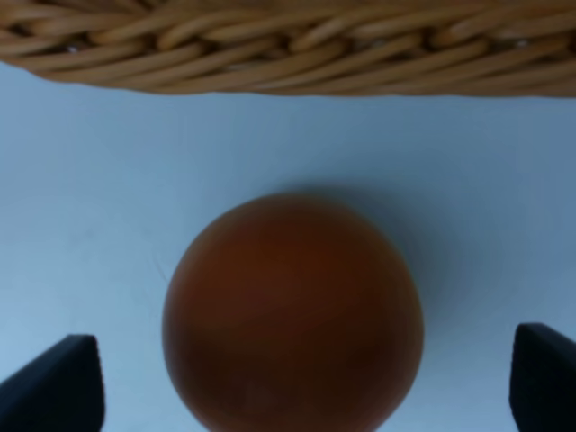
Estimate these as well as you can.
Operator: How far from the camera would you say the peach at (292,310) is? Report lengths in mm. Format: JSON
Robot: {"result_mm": 119}
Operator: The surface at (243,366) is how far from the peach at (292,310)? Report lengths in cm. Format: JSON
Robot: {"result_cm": 1.7}
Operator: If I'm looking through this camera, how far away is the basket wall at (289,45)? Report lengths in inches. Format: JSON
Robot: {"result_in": 3.7}
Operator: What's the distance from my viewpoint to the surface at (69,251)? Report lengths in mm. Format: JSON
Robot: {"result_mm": 170}
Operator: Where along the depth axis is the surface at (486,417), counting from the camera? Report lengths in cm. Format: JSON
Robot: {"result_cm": 16.0}
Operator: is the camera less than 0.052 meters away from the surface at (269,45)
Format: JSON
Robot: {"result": false}
